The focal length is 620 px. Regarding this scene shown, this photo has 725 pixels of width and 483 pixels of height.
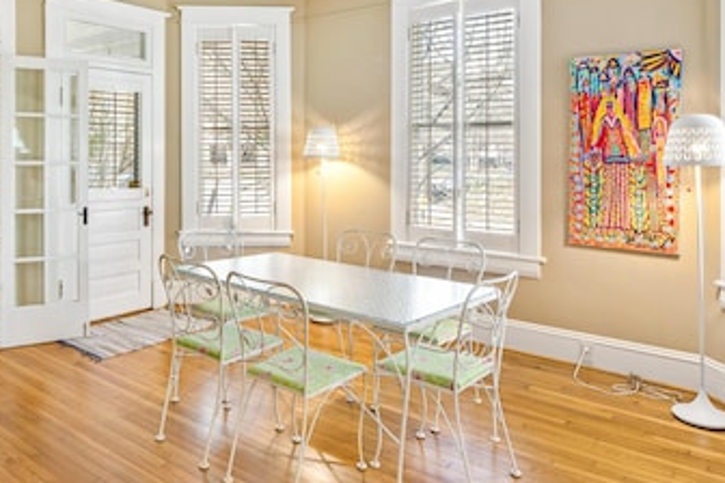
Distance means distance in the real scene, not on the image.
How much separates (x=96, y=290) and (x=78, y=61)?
1.85 meters

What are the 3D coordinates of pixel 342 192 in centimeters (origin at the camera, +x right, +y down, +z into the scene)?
(-20, -43, 529)

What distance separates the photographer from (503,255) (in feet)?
14.9

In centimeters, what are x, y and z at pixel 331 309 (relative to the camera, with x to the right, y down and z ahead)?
(-15, 29, 279)

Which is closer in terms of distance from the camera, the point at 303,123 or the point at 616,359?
the point at 616,359

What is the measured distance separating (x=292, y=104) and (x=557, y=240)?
243 cm

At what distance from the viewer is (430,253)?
4.74 m

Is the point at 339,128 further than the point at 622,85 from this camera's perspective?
Yes

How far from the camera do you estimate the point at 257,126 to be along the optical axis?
528cm

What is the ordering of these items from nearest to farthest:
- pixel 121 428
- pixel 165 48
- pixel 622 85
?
1. pixel 121 428
2. pixel 622 85
3. pixel 165 48

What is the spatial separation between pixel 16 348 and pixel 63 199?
111cm

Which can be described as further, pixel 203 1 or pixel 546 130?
pixel 203 1

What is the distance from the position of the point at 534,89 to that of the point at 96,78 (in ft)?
10.9

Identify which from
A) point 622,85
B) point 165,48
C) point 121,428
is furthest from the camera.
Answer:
point 165,48

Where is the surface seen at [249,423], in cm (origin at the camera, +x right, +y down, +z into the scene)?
(-62, 94, 334)

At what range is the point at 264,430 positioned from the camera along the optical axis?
3.28 metres

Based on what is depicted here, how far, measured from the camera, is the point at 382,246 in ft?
16.9

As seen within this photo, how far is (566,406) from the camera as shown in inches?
149

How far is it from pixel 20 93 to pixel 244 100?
185 centimetres

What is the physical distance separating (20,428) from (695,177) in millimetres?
3968

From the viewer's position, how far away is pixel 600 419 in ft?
12.0

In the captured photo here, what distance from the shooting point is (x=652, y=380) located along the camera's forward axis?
418 cm

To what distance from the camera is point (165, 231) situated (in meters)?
5.28
